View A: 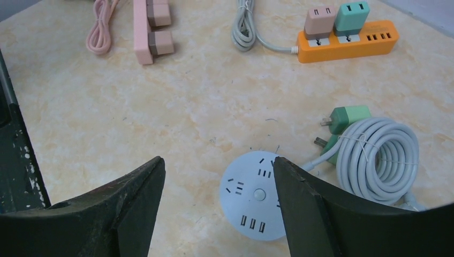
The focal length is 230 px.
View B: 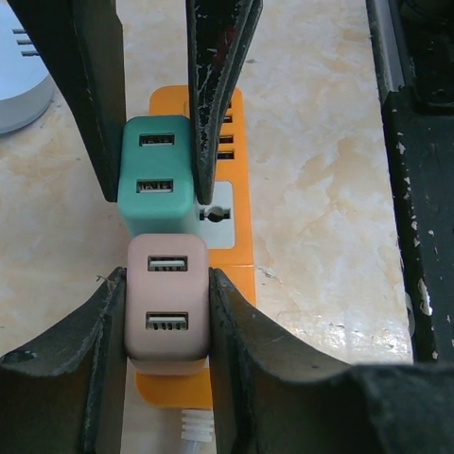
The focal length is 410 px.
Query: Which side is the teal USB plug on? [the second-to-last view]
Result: Right
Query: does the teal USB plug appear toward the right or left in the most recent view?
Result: Left
